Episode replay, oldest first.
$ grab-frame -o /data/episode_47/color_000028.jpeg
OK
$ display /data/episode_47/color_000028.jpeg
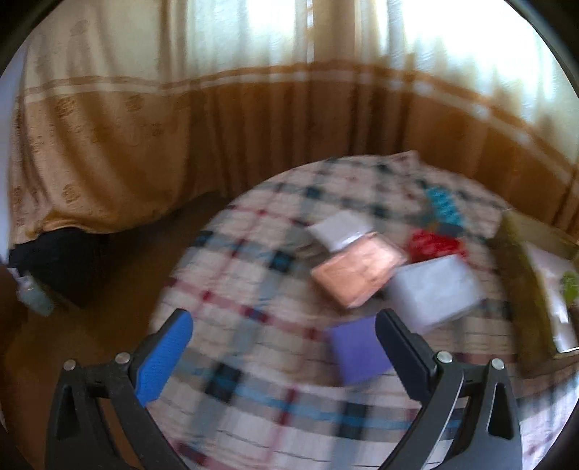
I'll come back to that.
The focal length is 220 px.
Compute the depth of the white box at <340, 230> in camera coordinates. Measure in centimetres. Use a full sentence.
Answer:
The distance between the lens and the white box at <340, 230> is 18.9cm.
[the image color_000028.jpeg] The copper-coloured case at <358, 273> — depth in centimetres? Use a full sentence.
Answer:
The distance between the lens and the copper-coloured case at <358, 273> is 15.9cm.
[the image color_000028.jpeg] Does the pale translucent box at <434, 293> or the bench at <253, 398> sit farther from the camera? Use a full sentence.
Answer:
Of the pale translucent box at <434, 293> and the bench at <253, 398>, the one with the larger depth is the pale translucent box.
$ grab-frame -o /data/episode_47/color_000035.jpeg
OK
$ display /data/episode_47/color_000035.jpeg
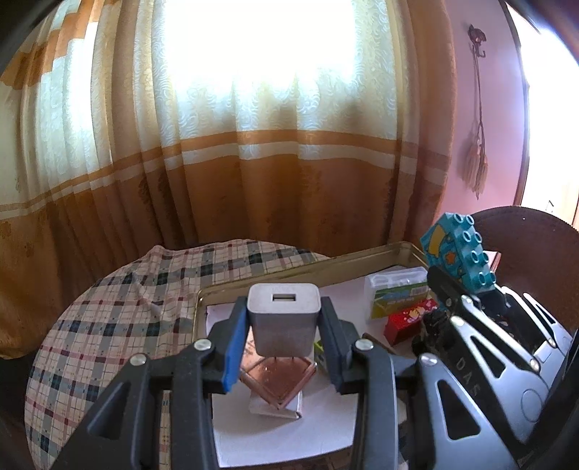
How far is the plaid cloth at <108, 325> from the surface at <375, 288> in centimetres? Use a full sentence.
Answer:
The distance from the plaid cloth at <108, 325> to the surface at <375, 288> is 36.1cm.
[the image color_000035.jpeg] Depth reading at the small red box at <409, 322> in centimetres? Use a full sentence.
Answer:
From where the picture was taken, the small red box at <409, 322> is about 18.6cm away.
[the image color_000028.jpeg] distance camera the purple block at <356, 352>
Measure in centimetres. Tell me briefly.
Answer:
The camera depth at the purple block at <356, 352> is 11.4cm.
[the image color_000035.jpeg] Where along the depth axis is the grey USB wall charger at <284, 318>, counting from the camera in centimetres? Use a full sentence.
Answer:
The grey USB wall charger at <284, 318> lies at roughly 10.6cm from the camera.
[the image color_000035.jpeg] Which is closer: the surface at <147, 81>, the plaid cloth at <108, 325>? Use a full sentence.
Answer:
Looking at the surface at <147, 81> and the plaid cloth at <108, 325>, what sits nearer the lens is the plaid cloth at <108, 325>.
